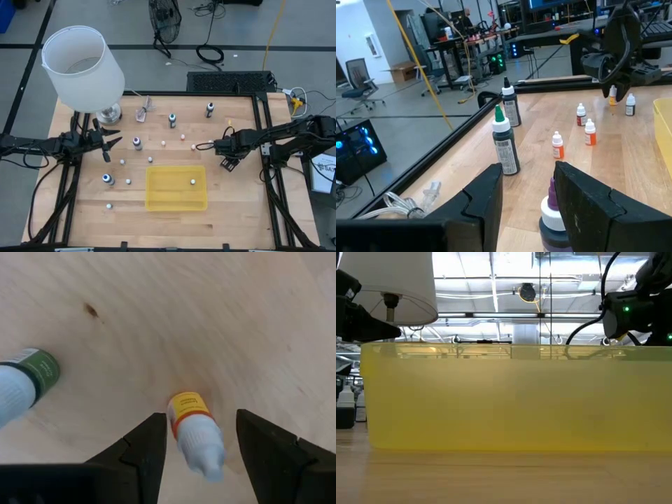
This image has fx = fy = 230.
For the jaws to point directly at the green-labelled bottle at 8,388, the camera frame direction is up.
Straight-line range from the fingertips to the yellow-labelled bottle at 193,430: 27 millimetres.
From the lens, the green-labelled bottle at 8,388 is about 67 millimetres away.
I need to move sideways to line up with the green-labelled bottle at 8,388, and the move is 62 millimetres left.
